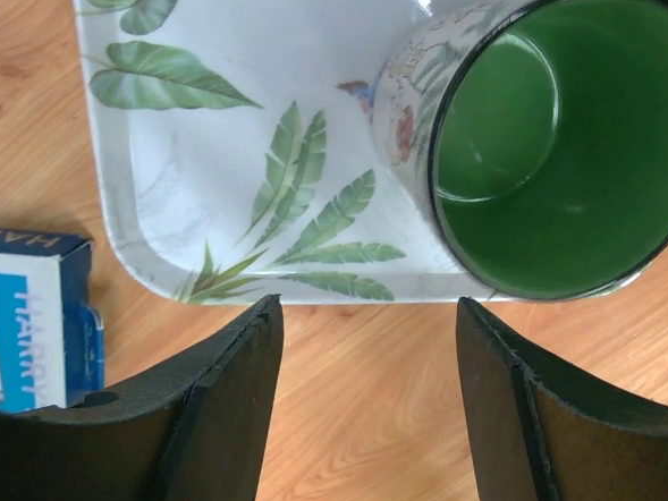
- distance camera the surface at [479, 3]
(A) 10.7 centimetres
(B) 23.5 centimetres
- (B)
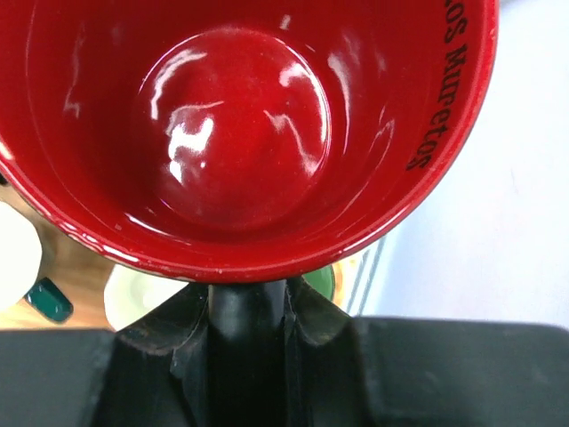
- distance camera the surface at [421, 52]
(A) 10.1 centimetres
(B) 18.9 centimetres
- (A)
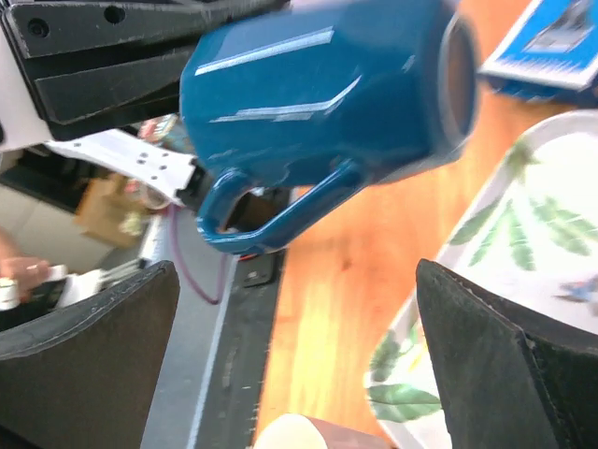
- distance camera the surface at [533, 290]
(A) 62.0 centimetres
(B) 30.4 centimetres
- (B)
